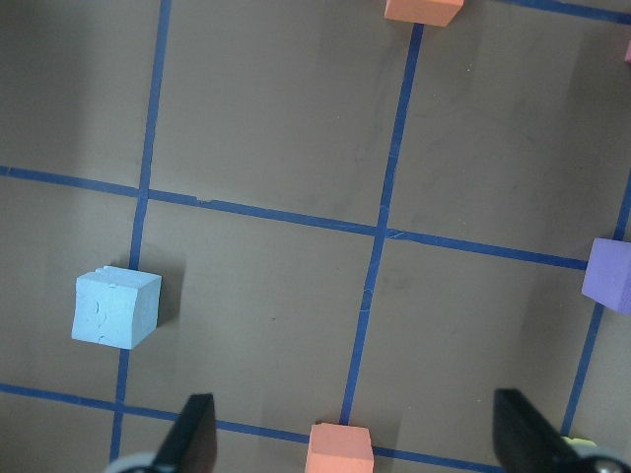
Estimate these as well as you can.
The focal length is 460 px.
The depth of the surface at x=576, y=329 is 0.471 metres.
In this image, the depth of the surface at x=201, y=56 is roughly 0.441 metres.
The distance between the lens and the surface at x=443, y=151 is 0.448 metres.
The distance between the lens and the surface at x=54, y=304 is 0.483 metres.
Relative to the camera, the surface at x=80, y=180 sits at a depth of 0.462 metres.
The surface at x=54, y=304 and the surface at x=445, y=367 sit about 0.416 metres from each other.
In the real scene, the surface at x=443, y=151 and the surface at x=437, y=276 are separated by 0.125 metres, point to point.
